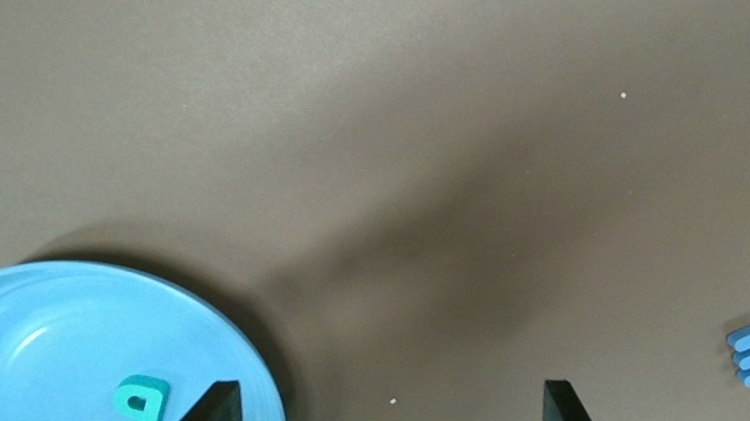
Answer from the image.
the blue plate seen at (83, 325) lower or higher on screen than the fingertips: higher
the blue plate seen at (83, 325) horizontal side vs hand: left
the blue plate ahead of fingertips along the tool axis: 0.101 m
